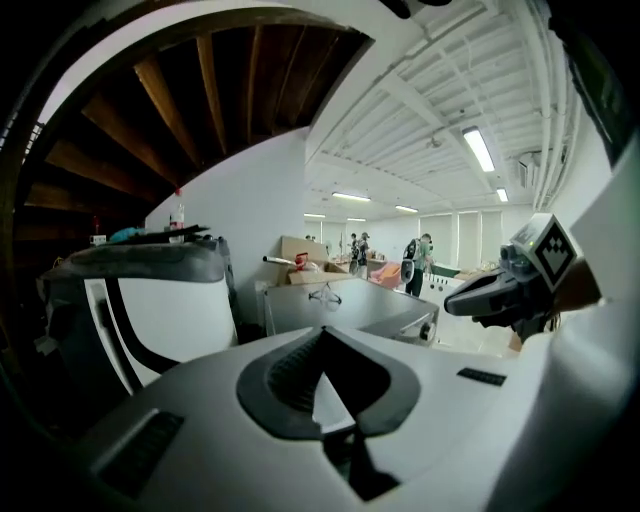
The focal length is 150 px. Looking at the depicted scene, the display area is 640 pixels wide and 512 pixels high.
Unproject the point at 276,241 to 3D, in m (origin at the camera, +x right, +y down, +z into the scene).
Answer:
(-0.510, -0.163, 1.651)

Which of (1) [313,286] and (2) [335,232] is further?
(2) [335,232]

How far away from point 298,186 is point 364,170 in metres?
1.864

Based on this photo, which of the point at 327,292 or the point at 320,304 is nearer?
the point at 320,304

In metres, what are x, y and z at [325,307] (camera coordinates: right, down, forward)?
(0.014, 0.188, 0.529)

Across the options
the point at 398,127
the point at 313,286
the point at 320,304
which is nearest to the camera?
the point at 320,304

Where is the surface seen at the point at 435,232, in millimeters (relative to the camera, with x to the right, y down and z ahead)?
(4774, -985, 5402)

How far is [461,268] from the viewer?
15.046ft

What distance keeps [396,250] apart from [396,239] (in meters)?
0.480

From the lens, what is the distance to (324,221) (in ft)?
19.857

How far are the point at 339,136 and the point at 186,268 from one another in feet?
8.098

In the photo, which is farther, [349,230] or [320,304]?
[349,230]

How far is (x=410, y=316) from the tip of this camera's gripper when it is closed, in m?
0.449

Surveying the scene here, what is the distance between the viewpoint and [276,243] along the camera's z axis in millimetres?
1654

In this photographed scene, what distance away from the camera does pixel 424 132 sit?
4.931 feet

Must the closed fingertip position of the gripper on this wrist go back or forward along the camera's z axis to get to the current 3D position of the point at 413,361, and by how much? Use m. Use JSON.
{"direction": "back", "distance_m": 0.059}

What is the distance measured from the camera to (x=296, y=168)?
5.353 feet

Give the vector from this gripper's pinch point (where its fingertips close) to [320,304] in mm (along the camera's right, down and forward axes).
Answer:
(-13, 131, 444)

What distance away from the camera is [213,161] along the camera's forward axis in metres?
1.150

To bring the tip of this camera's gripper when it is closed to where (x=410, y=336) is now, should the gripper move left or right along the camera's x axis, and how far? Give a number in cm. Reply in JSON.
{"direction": "right", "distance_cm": 26.2}

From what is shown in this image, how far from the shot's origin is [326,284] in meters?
0.781

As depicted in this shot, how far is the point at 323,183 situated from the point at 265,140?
8.745 ft

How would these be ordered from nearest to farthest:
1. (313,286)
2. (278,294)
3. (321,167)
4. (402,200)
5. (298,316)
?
(298,316), (278,294), (313,286), (321,167), (402,200)

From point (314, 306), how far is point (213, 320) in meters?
0.336

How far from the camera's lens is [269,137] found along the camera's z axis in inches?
52.97

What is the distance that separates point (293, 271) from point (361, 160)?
2664mm

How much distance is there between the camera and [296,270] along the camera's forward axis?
3.515ft
